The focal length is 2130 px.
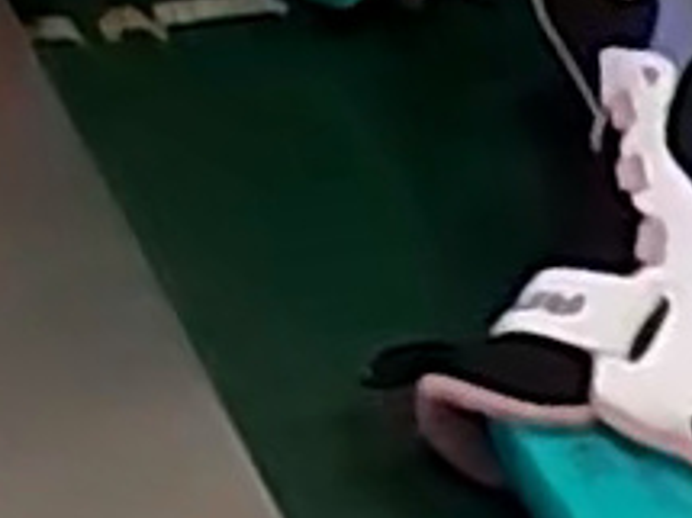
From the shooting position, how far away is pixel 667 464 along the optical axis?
52.3cm

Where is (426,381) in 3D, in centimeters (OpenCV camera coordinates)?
(2.0, 3.1, 54.1)

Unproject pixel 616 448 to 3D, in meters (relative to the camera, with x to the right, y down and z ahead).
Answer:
(0.067, 0.047, 0.527)

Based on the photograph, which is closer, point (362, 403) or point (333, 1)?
point (362, 403)

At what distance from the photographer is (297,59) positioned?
27.27 inches

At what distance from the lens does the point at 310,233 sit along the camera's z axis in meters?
0.690

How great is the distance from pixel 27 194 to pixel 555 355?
0.145 metres

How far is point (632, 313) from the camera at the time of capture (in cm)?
54.0

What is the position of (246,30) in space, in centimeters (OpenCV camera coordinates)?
(-3.2, -7.3, 68.6)

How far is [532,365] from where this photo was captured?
21.35 inches

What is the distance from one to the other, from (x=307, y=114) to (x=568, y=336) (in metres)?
0.179

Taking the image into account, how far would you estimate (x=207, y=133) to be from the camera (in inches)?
26.99

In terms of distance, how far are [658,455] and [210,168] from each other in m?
0.215

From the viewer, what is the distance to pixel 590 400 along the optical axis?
530 millimetres

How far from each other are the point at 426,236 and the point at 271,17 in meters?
0.087

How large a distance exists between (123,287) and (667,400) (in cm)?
14.2

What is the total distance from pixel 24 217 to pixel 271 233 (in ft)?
0.451

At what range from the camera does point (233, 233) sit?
68.0 cm

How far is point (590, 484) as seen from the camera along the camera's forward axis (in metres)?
0.526
